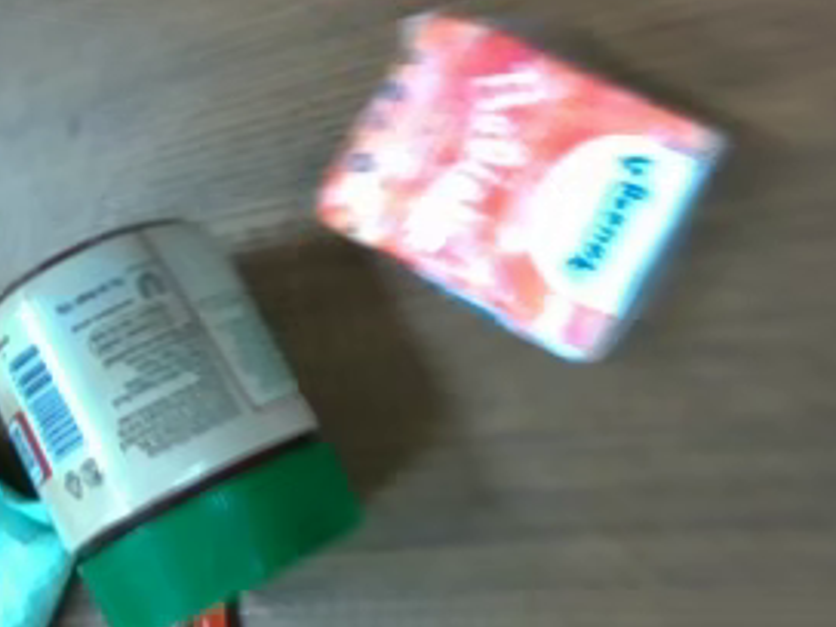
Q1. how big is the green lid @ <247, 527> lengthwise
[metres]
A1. about 0.061 metres

